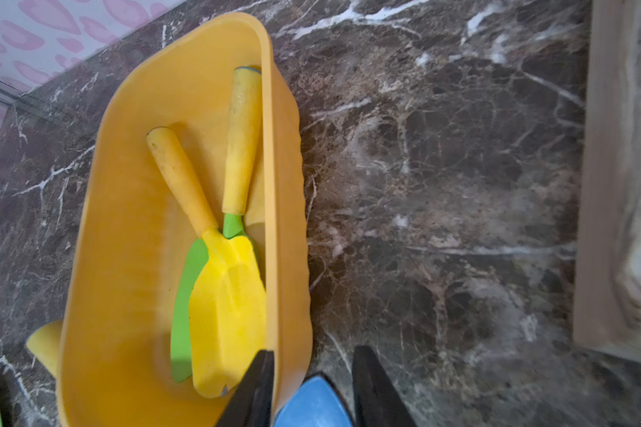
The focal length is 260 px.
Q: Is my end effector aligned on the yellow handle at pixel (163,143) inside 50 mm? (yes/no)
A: no
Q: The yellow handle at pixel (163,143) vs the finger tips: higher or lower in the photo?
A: higher
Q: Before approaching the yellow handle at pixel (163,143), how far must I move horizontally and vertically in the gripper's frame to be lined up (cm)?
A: 12.0 cm left / 4.1 cm up
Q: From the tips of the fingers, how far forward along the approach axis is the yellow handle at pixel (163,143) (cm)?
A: 15.4 cm
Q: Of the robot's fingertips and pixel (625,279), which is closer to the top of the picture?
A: pixel (625,279)
